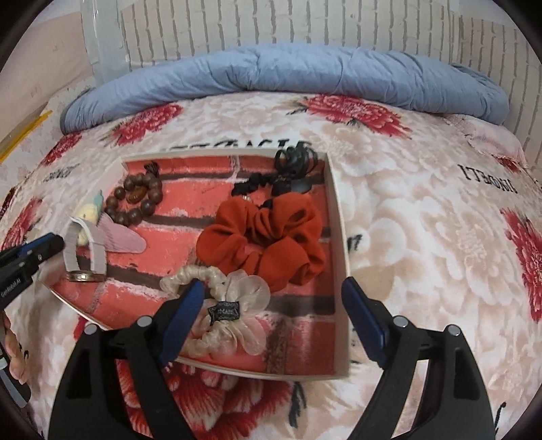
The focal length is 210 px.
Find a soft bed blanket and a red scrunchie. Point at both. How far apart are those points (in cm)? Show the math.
Soft bed blanket: pixel (423, 237), depth ≈ 18.5 cm
Red scrunchie: pixel (264, 237), depth ≈ 17.5 cm
Gap across the image ≈ 17.3 cm
Depth gap = 18.5 − 17.5 = 1.0 cm
Total distance = √(gap across the image² + depth gap²) = √(17.3² + 1.0²) = 17.3 cm
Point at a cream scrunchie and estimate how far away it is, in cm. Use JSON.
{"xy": [217, 304], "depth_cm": 13.9}
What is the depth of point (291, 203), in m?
0.166
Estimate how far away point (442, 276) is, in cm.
15.4
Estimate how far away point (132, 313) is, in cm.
14.7
